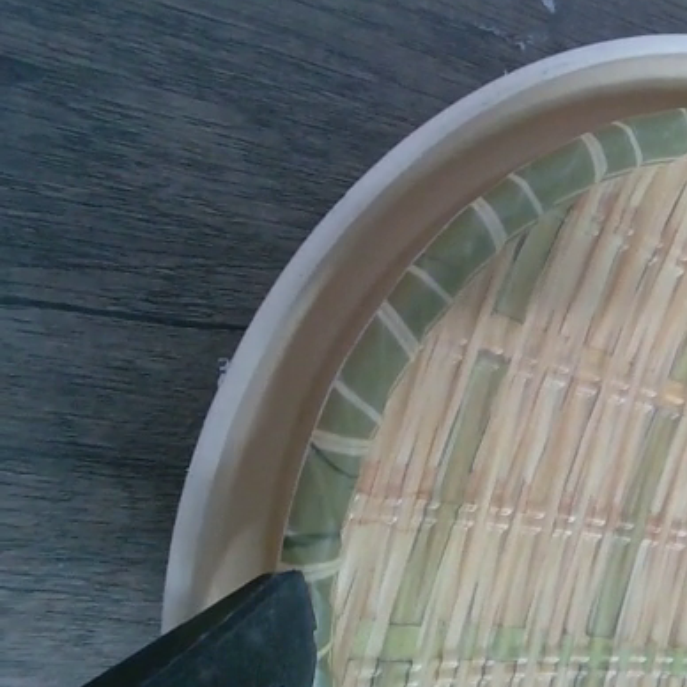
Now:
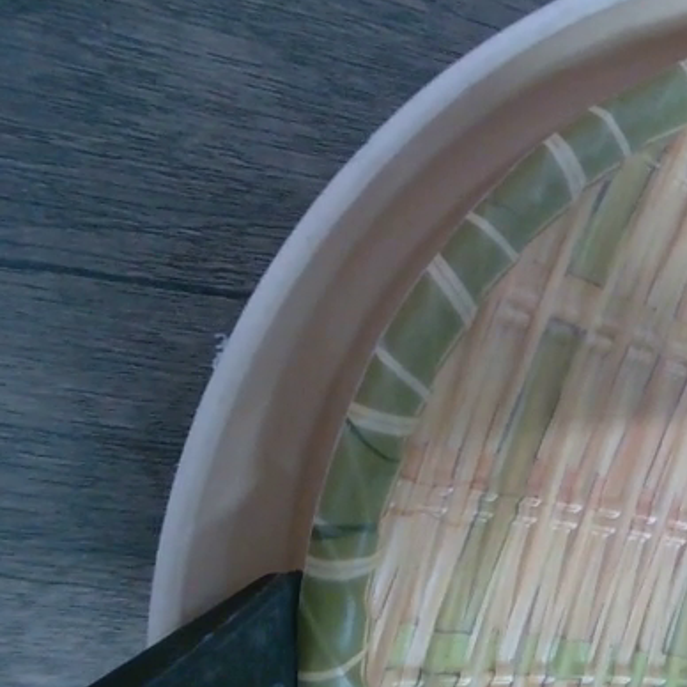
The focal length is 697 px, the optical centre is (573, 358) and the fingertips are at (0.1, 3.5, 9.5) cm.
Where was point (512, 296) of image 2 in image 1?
[448, 333]
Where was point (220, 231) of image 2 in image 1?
[192, 270]
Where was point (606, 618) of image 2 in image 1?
[536, 606]
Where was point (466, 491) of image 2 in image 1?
[413, 501]
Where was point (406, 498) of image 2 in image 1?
[362, 509]
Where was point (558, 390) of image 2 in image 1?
[488, 411]
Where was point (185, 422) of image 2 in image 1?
[157, 440]
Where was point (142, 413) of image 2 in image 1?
[118, 433]
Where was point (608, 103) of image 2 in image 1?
[523, 172]
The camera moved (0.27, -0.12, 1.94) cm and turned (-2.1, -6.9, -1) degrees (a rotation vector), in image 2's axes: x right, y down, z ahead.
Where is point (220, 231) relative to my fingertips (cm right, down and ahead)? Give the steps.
Same point in image 1: (192, 270)
Lens distortion: small
With the camera's turn undone = (192, 270) rotated by (2.1, 6.9, 1) degrees = (295, 244)
Disparity in x = 295 - 220 = 75 px
Pixels from centre = 295 - 573 = -278 px
Depth = (focal length * move right - pixels from centre * move ahead) / disparity = (697 * 0.27 - (-278) * 1.94) / 75 = (188.19 - (-539.32)) / 75 = 727.51 / 75 = 9.7 cm
Right of the camera = (x - centre x) * depth / focal length = (220 - 573) * 9.7 / 697 = -4.9 cm
Down from the camera = (y - centre y) * depth / focal length = (231 - 358) * 9.7 / 697 = -1.8 cm
From the fingertips = (right, down, depth) - fingertips = (-4.9, -1.8, 9.7) - (0.1, 3.5, 9.5) = (-5.0, -5.3, 0.2) cm
Would closing now pinch that exact spot? no
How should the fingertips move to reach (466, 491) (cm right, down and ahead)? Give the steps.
Same point in image 1: (413, 501)
Lens distortion: small
With the camera's turn undone = (413, 501) rotated by (2.1, 6.9, 1) degrees = (498, 470)
Disparity in x = 498 - 466 = 32 px
Pixels from centre = 498 - 573 = -75 px
Depth = (focal length * move right - pixels from centre * move ahead) / disparity = (697 * 0.27 - (-75) * 1.94) / 32 = (188.19 - (-145.5)) / 32 = 333.69 / 32 = 10.4 cm
Right of the camera = (x - centre x) * depth / focal length = (466 - 573) * 10.4 / 697 = -1.6 cm
Down from the camera = (y - centre y) * depth / focal length = (491 - 358) * 10.4 / 697 = 2.0 cm
From the fingertips = (right, down, depth) - fingertips = (-1.6, 2.0, 10.4) - (0.1, 3.5, 9.5) = (-1.7, -1.5, 0.9) cm
Would closing now pinch that exact spot? maybe
